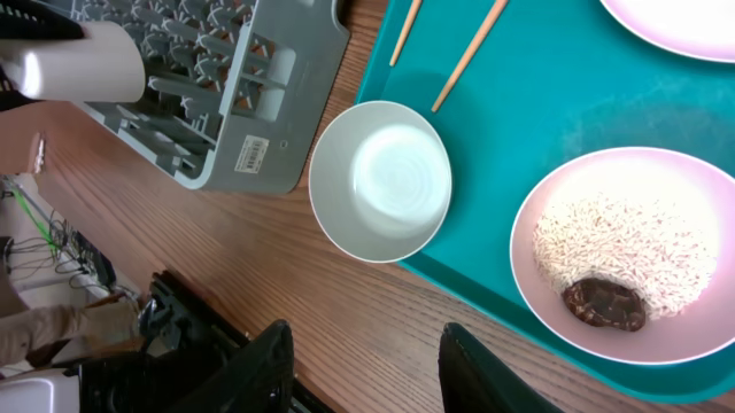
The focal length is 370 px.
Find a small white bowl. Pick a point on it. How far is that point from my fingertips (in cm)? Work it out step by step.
Where the fingertips would meet: at (363, 341), depth ≈ 9.5 cm
Small white bowl: at (379, 170), depth ≈ 32.2 cm
Forward = object depth − fingertip depth = 32.2 − 9.5 = 22.7 cm
Right of the fingertips ≈ 1.3 cm
Down from the fingertips ≈ -6.5 cm
Total distance = √(forward² + right² + down²) = √(22.7² + 1.3² + (-6.5)²) = 23.6 cm
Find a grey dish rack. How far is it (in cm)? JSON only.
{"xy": [244, 56], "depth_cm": 25.7}
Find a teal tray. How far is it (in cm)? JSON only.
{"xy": [570, 91], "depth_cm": 25.1}
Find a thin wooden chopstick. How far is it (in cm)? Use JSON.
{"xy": [473, 49], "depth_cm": 27.8}
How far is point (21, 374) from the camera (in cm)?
28.2
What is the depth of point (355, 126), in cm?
29.6
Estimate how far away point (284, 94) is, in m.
0.30
